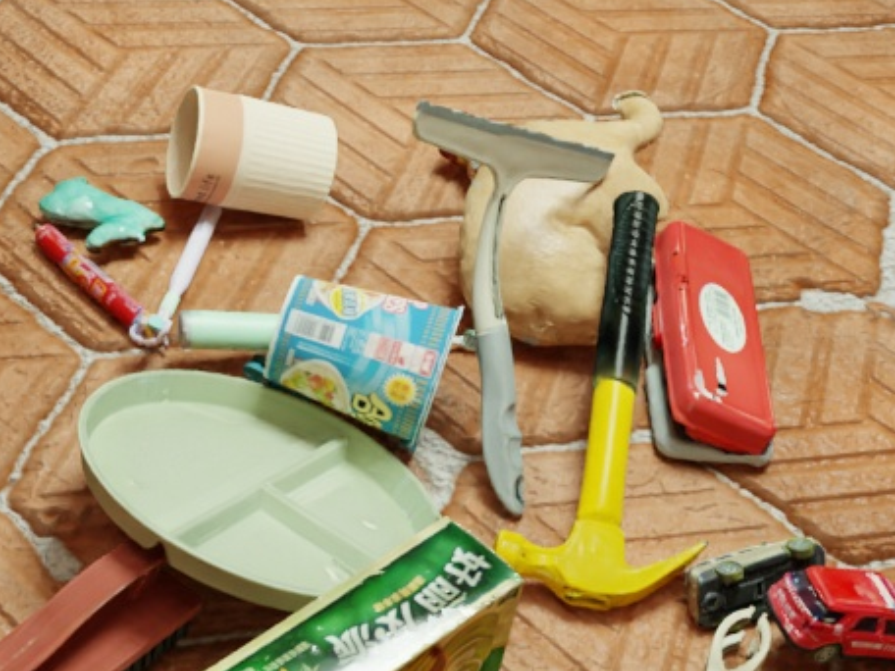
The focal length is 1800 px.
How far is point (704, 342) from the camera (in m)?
1.219
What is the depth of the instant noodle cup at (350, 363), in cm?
115.3
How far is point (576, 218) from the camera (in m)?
1.235
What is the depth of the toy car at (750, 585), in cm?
108.9
